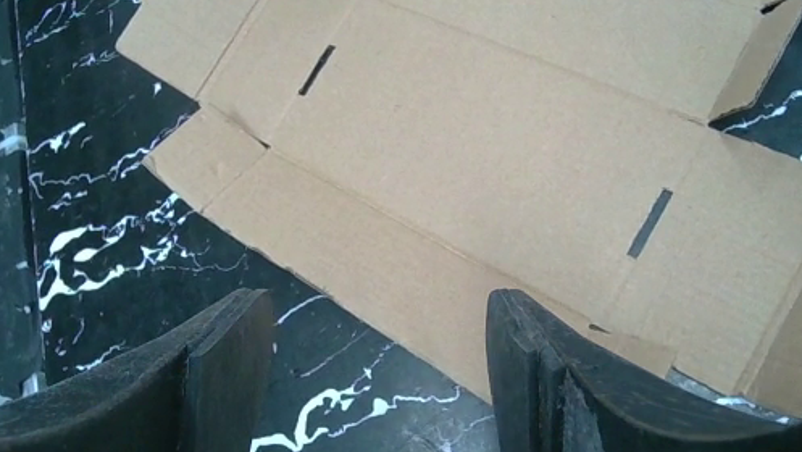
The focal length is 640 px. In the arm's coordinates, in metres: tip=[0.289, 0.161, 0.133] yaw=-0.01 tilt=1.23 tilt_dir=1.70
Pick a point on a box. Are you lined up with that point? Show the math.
Box: pixel (444, 136)
Spot straight below the gripper: (473, 356)
Gap right in the picture ≈ -0.012 m
Gap up in the picture ≈ 0.099 m
Picture right, in the arm's axes = (cos(yaw), sin(yaw)) = (cos(-0.01), sin(-0.01)) = (1.000, -0.010)
Picture up, in the arm's axes = (-sin(yaw), cos(yaw)) = (0.010, 1.000)
Move = gap right * picture right + gap up * picture up = -0.012 * (1.000, -0.010) + 0.099 * (0.010, 1.000) = (-0.011, 0.099) m
Target = tip + move = (0.289, 0.161) + (-0.011, 0.099) = (0.278, 0.260) m
Length of the move = sqrt((-0.011)^2 + 0.099^2) = 0.100 m
Lined up (within 0.02 m)? 0.100 >= 0.02, so no
